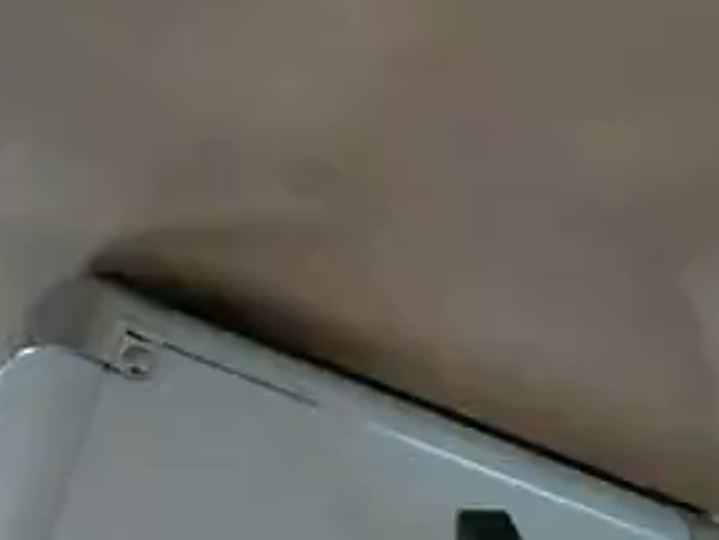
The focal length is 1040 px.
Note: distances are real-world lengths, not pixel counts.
[INFO] pixel x=196, y=236 to pixel x=447, y=538 straight line: 6.9 centimetres
[INFO] distance from camera to pixel x=54, y=241: 19.0 centimetres
[INFO] pixel x=300, y=319 depth value: 20.0 centimetres
[INFO] pixel x=260, y=212 depth value: 18.1 centimetres
[INFO] distance pixel x=156, y=164 to pixel x=94, y=300: 2.9 centimetres
[INFO] pixel x=260, y=212–pixel x=54, y=241 distance: 4.1 centimetres
[INFO] depth at pixel x=156, y=164: 17.4 centimetres
